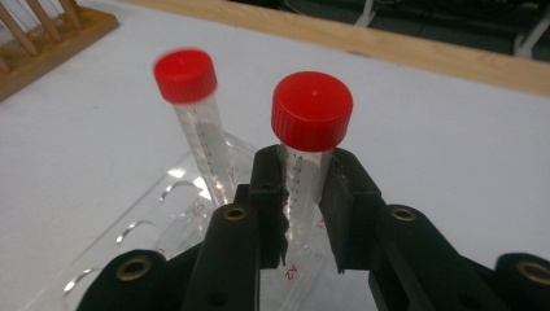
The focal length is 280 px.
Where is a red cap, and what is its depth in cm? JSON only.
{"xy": [311, 95], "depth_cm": 5.9}
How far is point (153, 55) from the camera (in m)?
0.323
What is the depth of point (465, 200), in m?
0.200
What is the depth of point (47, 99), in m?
0.282
